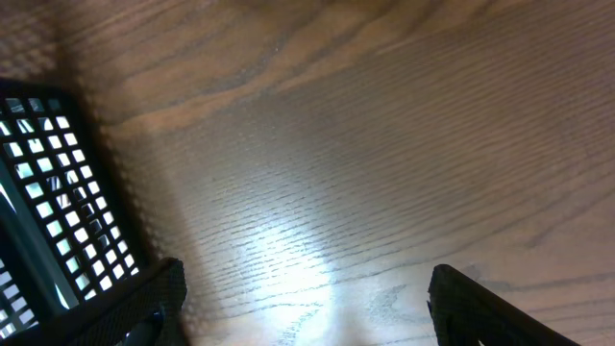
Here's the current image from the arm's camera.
Straight-line distance, the black basket at (53, 192) to the surface at (385, 59)?
=> 230 mm.
Please give distance of the surface at (221, 144) from the surface at (293, 100).
=> 64 mm.
between the surface at (455, 24) and the surface at (48, 248) which is further from camera
=> The surface at (455, 24).
Depth estimate for the black basket at (53, 192), please.
=> 188 mm.
Calculate the distance from the surface at (273, 263) to the surface at (230, 273).
=> 39 mm.
distance camera the surface at (273, 263)
=> 261 mm.
What depth does the camera see the surface at (221, 144) at?
=> 237 mm.
Give me the depth of the surface at (385, 59).
=> 217 mm.
